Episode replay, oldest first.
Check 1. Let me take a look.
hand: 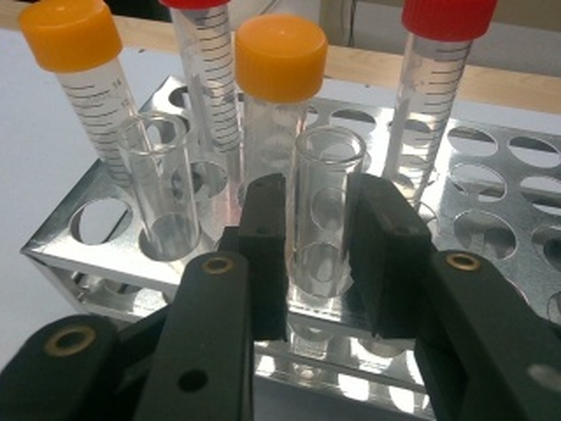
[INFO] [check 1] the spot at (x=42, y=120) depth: 275 mm.
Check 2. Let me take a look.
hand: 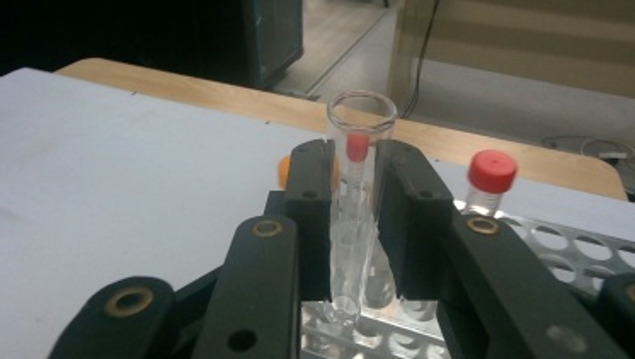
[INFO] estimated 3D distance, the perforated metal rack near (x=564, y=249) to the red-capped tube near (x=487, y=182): 87 mm.
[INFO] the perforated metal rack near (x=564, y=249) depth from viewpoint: 214 mm.
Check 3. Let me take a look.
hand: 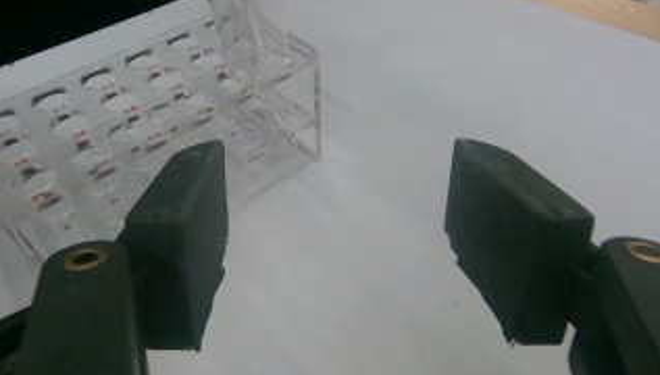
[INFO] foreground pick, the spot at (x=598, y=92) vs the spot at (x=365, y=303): The spot at (x=365, y=303).
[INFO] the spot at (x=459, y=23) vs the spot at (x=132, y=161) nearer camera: The spot at (x=132, y=161).
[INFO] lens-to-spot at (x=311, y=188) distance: 257 mm.
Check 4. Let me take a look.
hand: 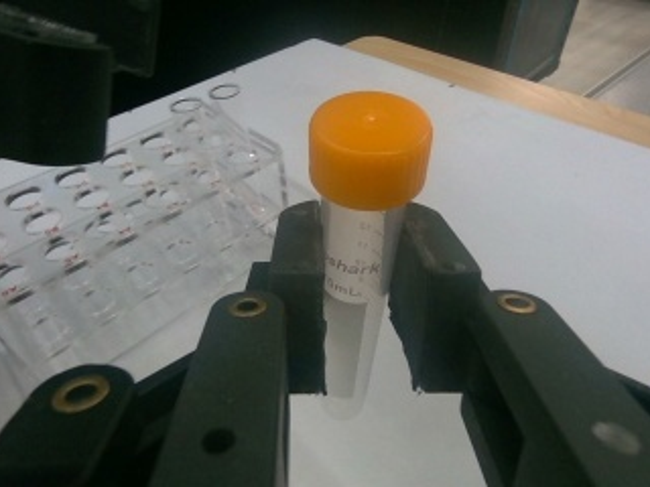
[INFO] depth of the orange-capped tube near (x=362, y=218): 72 mm.
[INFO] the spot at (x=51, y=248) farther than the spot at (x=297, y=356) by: 110 mm.
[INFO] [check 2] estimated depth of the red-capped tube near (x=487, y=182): 172 mm.
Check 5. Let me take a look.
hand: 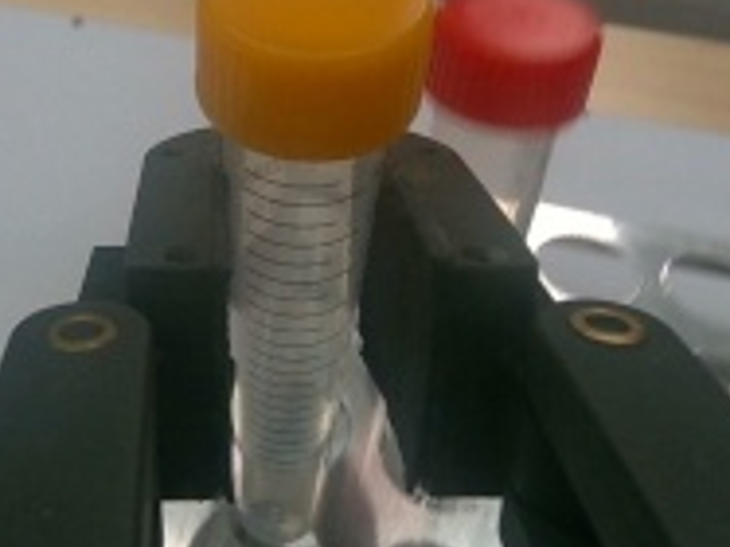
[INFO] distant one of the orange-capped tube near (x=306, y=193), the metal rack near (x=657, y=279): The metal rack.
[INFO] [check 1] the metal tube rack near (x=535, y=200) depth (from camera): 130 mm.
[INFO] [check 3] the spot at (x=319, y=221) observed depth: 242 mm.
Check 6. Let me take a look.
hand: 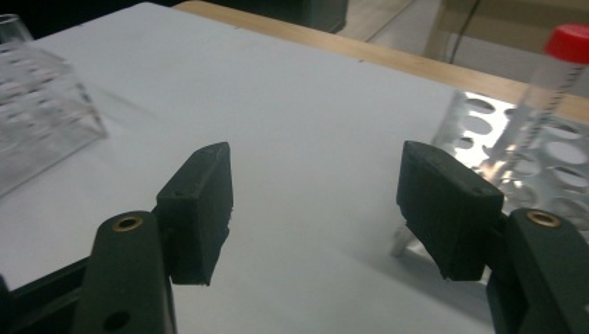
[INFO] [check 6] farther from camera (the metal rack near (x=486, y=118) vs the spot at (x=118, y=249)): The metal rack near (x=486, y=118).
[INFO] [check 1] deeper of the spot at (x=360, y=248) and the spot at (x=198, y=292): The spot at (x=360, y=248).
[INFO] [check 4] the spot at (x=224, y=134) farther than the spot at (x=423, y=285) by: 171 mm.
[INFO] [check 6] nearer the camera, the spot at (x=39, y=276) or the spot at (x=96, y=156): The spot at (x=39, y=276).
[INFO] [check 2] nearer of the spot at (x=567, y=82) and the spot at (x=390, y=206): The spot at (x=390, y=206).
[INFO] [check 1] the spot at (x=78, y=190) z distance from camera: 129 mm.
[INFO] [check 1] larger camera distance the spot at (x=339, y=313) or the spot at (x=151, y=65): The spot at (x=151, y=65).
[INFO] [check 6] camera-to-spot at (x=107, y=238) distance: 65 mm.
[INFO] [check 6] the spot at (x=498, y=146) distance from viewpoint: 169 mm.
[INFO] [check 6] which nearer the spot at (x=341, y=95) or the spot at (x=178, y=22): The spot at (x=341, y=95).
